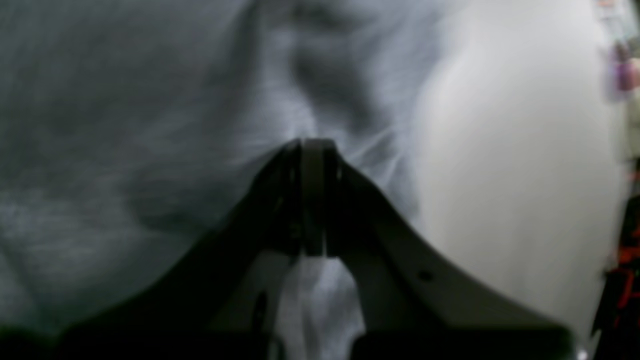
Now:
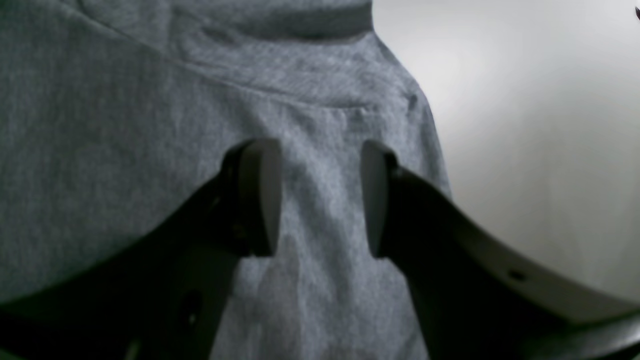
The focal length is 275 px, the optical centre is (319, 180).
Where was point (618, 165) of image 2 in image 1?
[555, 217]
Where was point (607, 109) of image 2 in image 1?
[555, 162]
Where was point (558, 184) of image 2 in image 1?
[510, 242]
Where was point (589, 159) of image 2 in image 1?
[536, 213]
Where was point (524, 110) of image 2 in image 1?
[494, 165]
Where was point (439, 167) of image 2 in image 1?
hidden
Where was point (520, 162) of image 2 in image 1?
[483, 224]
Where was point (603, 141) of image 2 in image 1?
[548, 194]
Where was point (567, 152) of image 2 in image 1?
[521, 208]
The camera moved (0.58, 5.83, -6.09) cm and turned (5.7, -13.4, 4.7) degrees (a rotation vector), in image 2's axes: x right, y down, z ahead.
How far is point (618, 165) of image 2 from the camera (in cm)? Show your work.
In image 1: (555, 217)
Lens distortion: small
Without the rotation = (555, 217) rotated by (-5.7, 13.4, -4.7) degrees = (709, 232)
Shift in x = 709 − 618 = 91 px
Pixels from centre = 709 − 319 = 390 px
Depth = (focal length × move right − pixels from centre × move ahead) / shift = (275 × 0.58 − 390 × (-6.09)) / 91 = (159.5 − (-2375.1)) / 91 = 2534.6 / 91 = 27.9 cm
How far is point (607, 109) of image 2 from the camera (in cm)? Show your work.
In image 1: (555, 162)
Lens distortion: small
Without the rotation = (555, 162) rotated by (-5.7, 13.4, -4.7) degrees = (694, 160)
Shift in x = 694 − 607 = 87 px
Pixels from centre = 694 − 319 = 375 px
Depth = (focal length × move right − pixels from centre × move ahead) / shift = (275 × 0.58 − 375 × (-6.09)) / 87 = (159.5 − (-2283.75)) / 87 = 2443.25 / 87 = 28.1 cm
